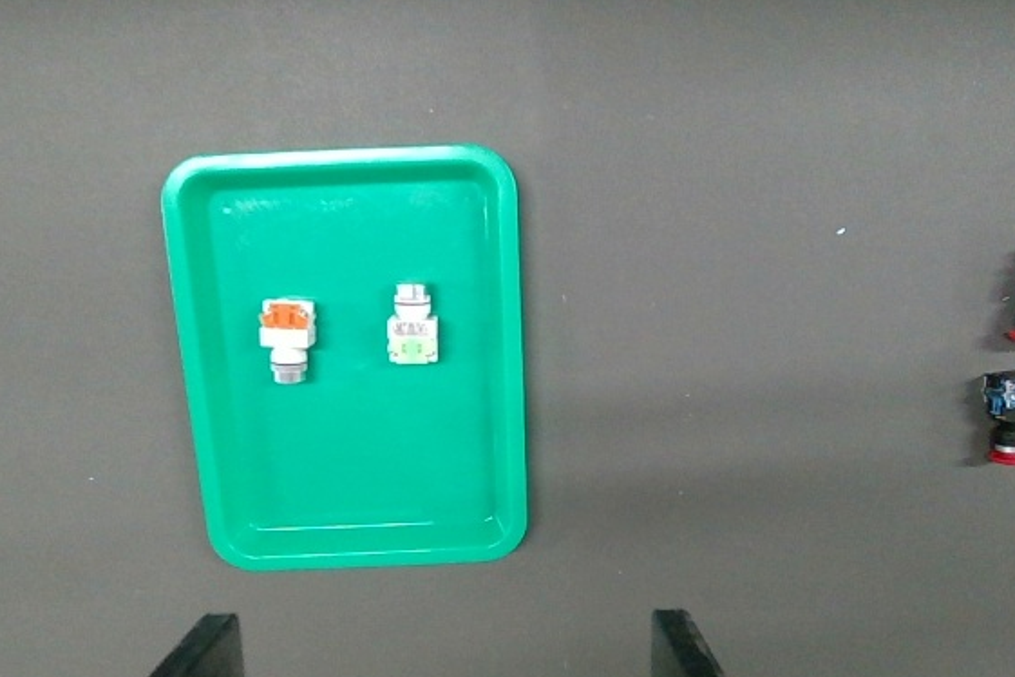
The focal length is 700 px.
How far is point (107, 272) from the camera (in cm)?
55.8
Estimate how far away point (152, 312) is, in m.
0.566
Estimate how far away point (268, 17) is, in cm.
51.7
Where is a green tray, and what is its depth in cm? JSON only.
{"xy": [377, 462], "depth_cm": 59.6}
